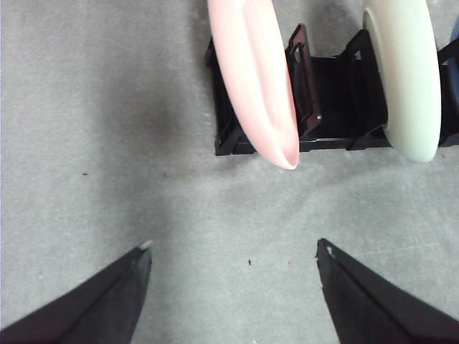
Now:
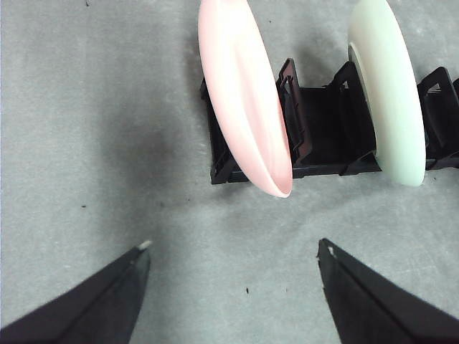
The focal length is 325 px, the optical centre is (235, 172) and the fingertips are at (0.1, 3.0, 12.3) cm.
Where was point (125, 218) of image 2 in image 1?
[127, 188]
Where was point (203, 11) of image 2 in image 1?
out of view
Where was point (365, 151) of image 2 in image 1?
[375, 125]
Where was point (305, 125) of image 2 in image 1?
[315, 95]
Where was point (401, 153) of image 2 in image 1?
[414, 126]
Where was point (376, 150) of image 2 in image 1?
[386, 123]
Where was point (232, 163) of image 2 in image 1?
[237, 134]
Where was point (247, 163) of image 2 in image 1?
[255, 131]
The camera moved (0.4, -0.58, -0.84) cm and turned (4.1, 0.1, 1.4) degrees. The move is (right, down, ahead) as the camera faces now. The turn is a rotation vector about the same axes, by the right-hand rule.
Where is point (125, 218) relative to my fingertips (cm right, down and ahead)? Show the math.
Same point in image 1: (127, 188)
Lens distortion: small
Corrected for the turn = (127, 188) rotated by (-4.1, -0.1, -1.4) degrees = (126, 214)
Disparity in y = 214 − 218 = -4 px, too small to triangulate
Depth by eye ≈ 32.0 cm
Right of the camera = (x − centre x) × depth ÷ focal length = (125 − 235) × 32.0 ÷ 325 = -10.8 cm
Down from the camera = (y − centre y) × depth ÷ focal length = (218 − 172) × 32.0 ÷ 325 = 4.5 cm
From the fingertips = (right, down, depth) − fingertips = (-10.8, 4.5, 32.0) − (0.1, 3.0, 12.3) = (-10.9, 1.5, 19.7) cm
Between the fingers? no
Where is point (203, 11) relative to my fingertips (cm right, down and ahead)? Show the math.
Same point in image 1: out of view, so can't triangulate
Depth by eye ≈ 22.8 cm
Right of the camera = (x − centre x) × depth ÷ focal length = (203 − 235) × 22.8 ÷ 325 = -2.2 cm
Down from the camera = (y − centre y) × depth ÷ focal length = (11 − 172) × 22.8 ÷ 325 = -11.3 cm
From the fingertips = (right, down, depth) − fingertips = (-2.2, -11.3, 22.8) − (0.1, 3.0, 12.3) = (-2.3, -14.3, 10.5) cm
Between the fingers? no
